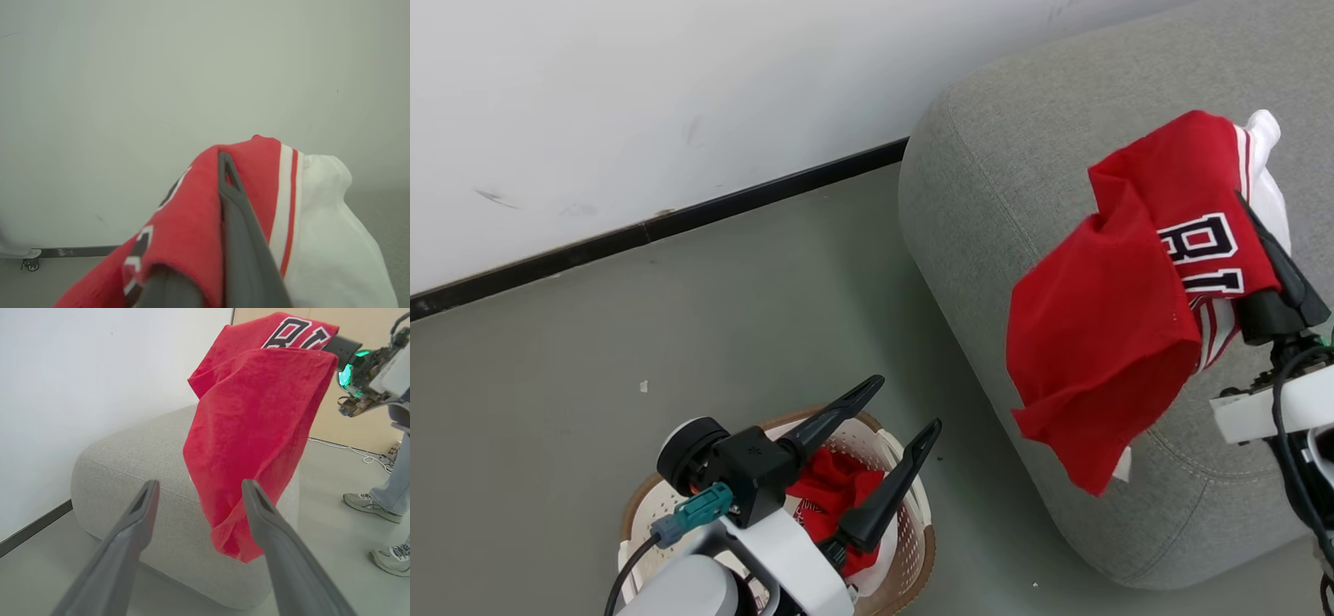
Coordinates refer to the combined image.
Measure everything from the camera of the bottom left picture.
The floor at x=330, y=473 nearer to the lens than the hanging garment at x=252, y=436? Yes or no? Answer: No.
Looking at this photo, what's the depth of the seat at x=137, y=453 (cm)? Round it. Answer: Depth: 49 cm.
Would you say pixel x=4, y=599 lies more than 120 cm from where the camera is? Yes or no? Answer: No.
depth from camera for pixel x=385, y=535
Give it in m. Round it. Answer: I'd say 0.87 m.
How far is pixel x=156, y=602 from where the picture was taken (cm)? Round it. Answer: 55 cm from the camera.
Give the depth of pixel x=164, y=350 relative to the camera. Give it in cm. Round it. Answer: Roughly 96 cm from the viewpoint.
